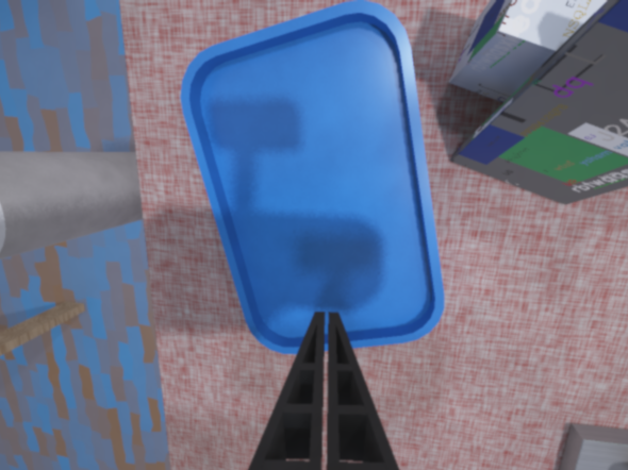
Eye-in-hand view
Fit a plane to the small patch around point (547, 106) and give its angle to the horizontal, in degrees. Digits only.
69
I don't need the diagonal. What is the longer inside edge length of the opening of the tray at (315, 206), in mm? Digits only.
197
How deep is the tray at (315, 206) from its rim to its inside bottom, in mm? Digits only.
14
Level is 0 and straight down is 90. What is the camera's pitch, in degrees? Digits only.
73
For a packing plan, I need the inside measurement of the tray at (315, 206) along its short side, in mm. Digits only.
130
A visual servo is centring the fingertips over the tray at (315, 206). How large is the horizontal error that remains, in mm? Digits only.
33
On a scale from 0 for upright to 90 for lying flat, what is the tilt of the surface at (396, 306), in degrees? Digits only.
90
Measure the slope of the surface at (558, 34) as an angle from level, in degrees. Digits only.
0
